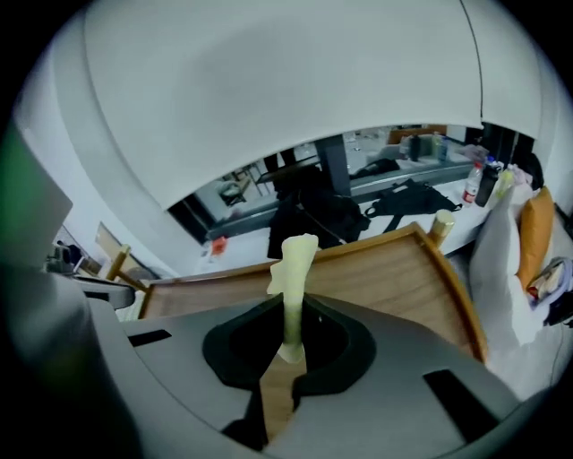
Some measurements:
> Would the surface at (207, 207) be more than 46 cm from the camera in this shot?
Yes
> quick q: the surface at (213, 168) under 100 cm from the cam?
Yes
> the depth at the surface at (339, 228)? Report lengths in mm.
Maybe 515 mm.
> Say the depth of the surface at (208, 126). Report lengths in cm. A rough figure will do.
Around 34 cm.
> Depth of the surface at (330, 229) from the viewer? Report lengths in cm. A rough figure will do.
Approximately 52 cm.
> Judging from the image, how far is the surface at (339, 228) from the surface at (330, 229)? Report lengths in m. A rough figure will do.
It's about 0.04 m.
